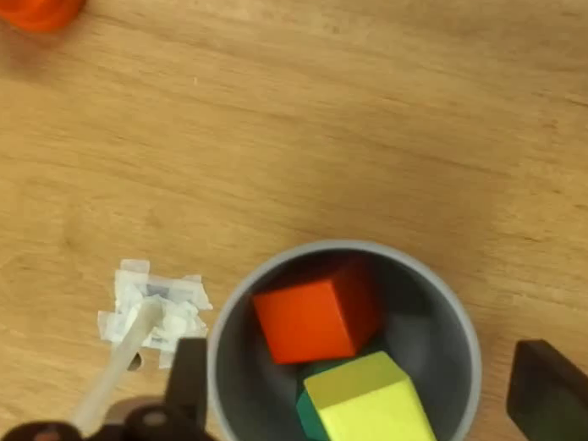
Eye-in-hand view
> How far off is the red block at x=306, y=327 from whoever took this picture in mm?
Maybe 212 millimeters.
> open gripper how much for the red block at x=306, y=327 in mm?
About 30 millimeters.
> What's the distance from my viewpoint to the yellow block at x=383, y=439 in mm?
About 191 millimeters from the camera.
